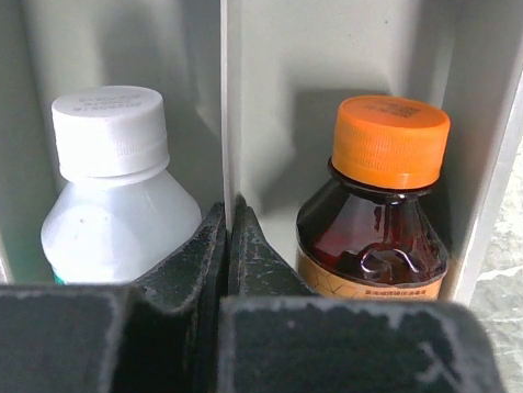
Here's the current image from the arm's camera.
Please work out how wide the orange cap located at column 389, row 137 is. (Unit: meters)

0.026

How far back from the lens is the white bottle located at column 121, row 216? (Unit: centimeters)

10.6

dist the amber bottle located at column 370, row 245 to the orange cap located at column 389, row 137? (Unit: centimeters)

2.8

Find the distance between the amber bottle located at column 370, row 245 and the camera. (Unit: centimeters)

10.8

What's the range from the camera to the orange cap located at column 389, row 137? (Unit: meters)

0.100

